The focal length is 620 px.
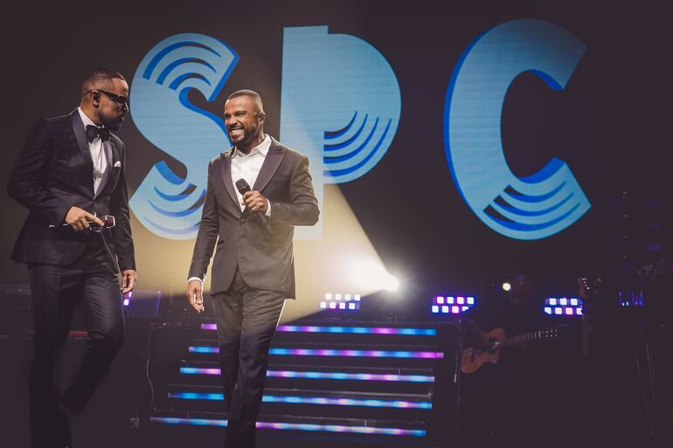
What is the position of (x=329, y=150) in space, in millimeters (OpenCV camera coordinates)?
(-88, -867, 7340)

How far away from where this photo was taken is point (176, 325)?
19.9ft

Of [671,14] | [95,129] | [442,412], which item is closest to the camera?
[95,129]

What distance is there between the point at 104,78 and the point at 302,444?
10.6 ft

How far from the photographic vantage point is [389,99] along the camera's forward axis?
733 centimetres

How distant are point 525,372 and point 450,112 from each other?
311 centimetres

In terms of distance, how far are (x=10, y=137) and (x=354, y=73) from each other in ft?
15.0

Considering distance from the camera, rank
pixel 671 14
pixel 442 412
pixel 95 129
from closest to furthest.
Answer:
pixel 95 129, pixel 442 412, pixel 671 14

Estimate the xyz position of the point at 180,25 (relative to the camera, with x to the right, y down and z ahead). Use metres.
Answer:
(-1.96, -2.49, 7.80)

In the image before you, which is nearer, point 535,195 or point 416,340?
point 416,340

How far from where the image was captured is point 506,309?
6102mm

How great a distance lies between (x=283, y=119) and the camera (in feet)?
24.4

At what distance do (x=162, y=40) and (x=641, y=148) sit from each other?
19.3 feet

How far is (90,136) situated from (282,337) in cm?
392

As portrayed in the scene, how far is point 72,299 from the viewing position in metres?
2.86

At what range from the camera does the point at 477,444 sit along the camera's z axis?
5.39 meters

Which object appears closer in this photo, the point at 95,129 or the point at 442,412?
the point at 95,129

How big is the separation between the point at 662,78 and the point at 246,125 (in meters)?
5.73

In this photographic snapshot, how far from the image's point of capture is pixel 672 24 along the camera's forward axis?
6.95 metres

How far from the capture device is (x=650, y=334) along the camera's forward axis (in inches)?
175

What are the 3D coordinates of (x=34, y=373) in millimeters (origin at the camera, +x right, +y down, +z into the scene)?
(-1316, 652, 2709)

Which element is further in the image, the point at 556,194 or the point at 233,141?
the point at 556,194

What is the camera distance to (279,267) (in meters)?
3.11
